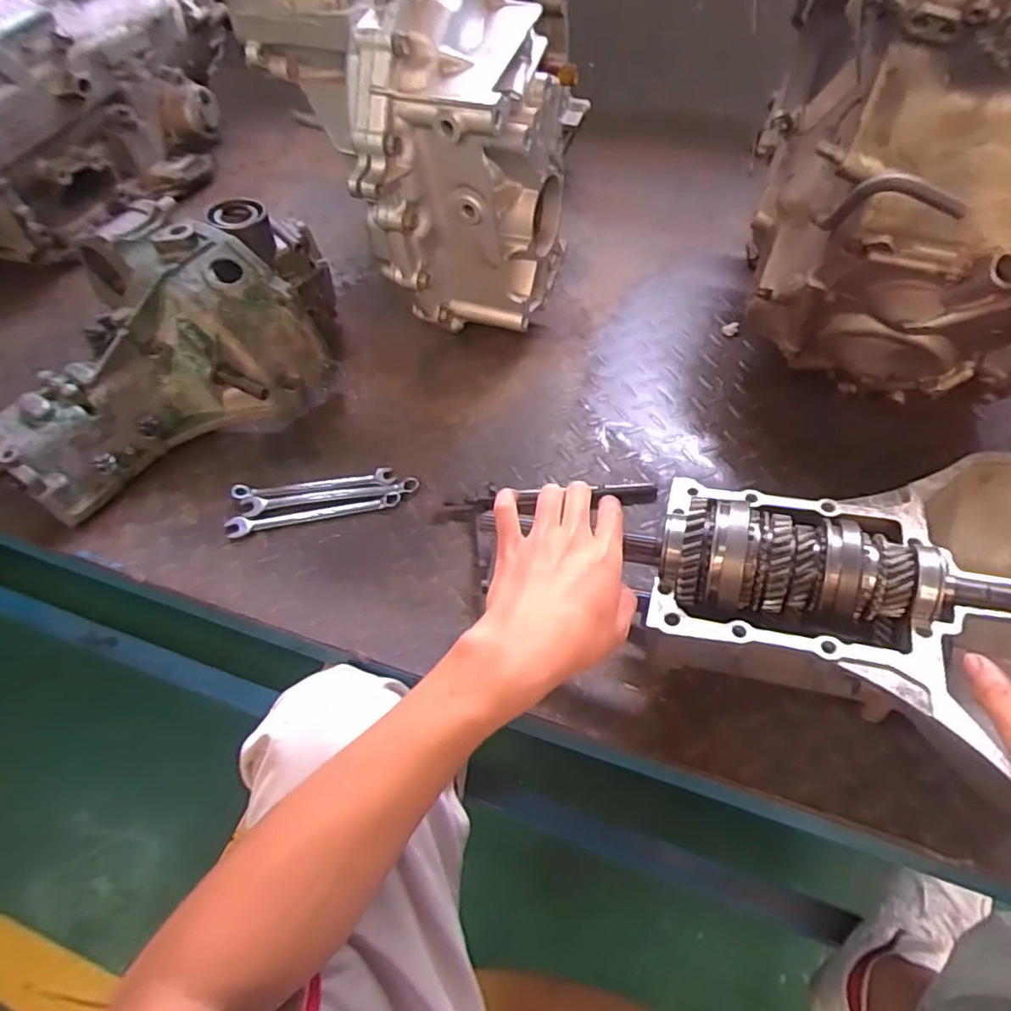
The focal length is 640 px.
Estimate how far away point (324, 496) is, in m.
0.624
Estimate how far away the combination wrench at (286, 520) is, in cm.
61.5
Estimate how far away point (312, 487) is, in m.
0.633
